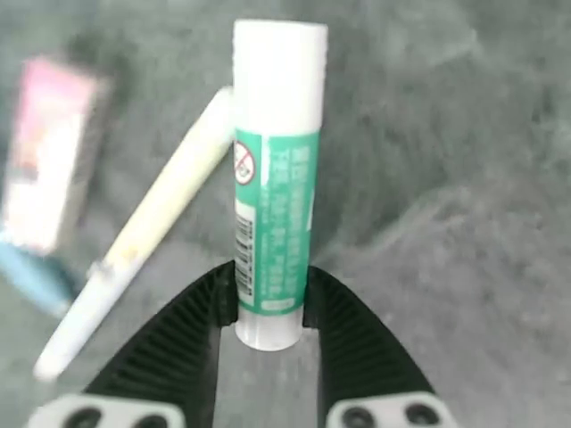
| camera range to the pink eraser | 11 centimeters |
| camera range to the green label | 9 centimeters |
| the green label width, estimated | 2 centimeters |
